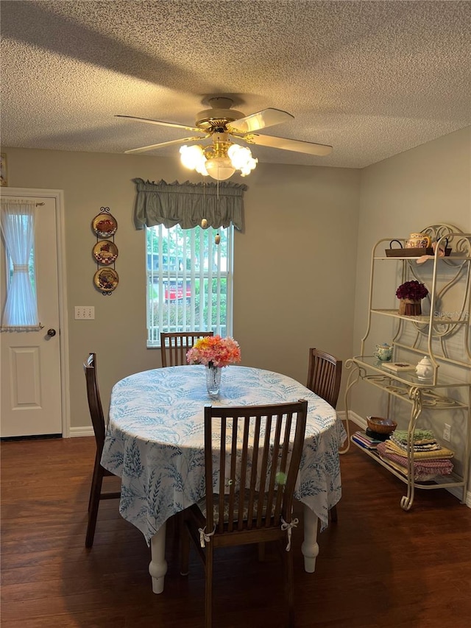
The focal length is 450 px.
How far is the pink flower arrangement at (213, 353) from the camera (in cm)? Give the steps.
Opposite edges: (187, 352), (240, 358)
Physical size ≈ 29.3 cm
Size in pixels = √((240 - 187)² + (358 - 352)²) = 53 px
Distance from the camera = focal length · physical size / size in pixels = 450 · 29.3 / 53 = 248.8 cm
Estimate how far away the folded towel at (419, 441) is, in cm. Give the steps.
Opposite edges: (390, 440), (436, 439)
Physical size ≈ 30.6 cm
Size in pixels = √((436 - 390)² + (440 - 439)²) = 46 px
Distance from the camera = focal length · physical size / size in pixels = 450 · 30.6 / 46 = 299.3 cm
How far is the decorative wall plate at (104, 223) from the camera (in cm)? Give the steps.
Opposite edges: (105, 211), (105, 238)
Physical size ≈ 22.3 cm
Size in pixels = 238 - 211 = 27 px
Distance from the camera = focal length · physical size / size in pixels = 450 · 22.3 / 27 = 371.7 cm
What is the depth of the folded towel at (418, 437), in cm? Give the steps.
Opposite edges: (390, 437), (435, 438)
Physical size ≈ 30.4 cm
Size in pixels = √((435 - 390)² + (438 - 437)²) = 45 px
Distance from the camera = focal length · physical size / size in pixels = 450 · 30.4 / 45 = 304.0 cm
